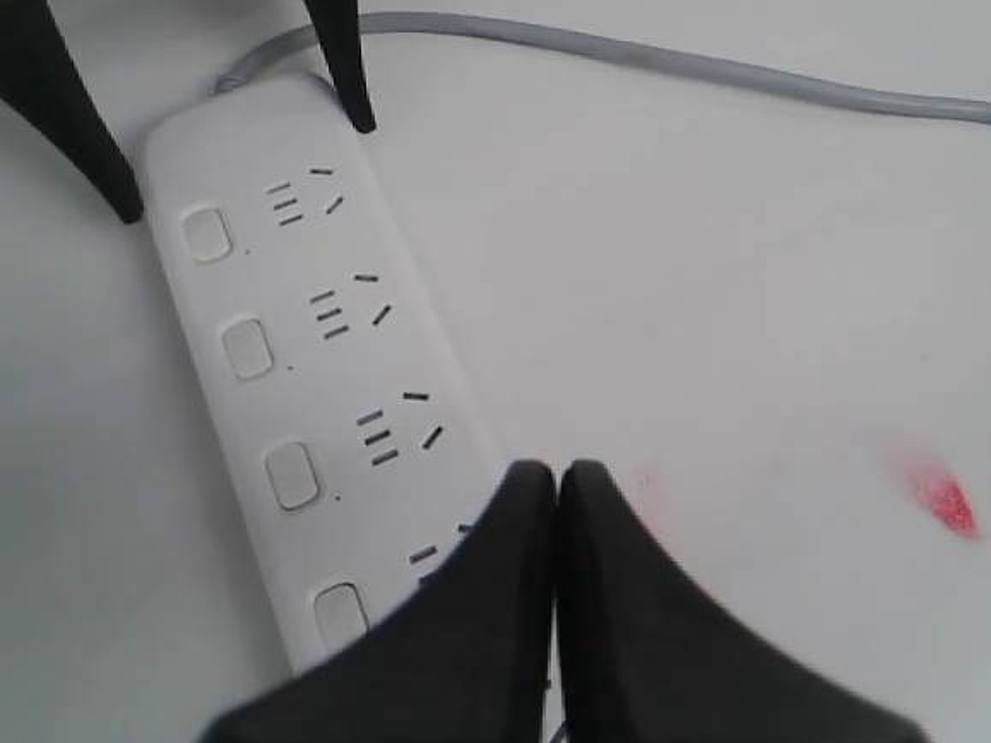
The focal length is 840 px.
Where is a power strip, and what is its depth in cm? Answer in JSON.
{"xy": [363, 457], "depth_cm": 24.1}
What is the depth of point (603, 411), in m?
0.277
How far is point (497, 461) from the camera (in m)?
0.252
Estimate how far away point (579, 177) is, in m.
0.312
